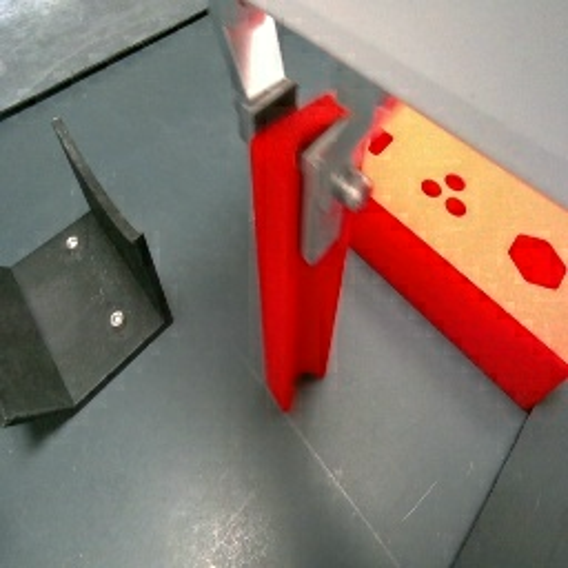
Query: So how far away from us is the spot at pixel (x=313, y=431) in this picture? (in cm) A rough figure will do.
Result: 23cm.
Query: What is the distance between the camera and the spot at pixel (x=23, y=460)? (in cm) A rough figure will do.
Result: 22cm.
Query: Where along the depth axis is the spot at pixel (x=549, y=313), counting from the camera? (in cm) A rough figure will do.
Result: 21cm.
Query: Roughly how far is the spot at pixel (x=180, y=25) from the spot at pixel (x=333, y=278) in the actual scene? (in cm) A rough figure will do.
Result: 41cm.
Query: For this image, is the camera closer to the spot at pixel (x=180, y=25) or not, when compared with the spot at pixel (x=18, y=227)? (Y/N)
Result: N.
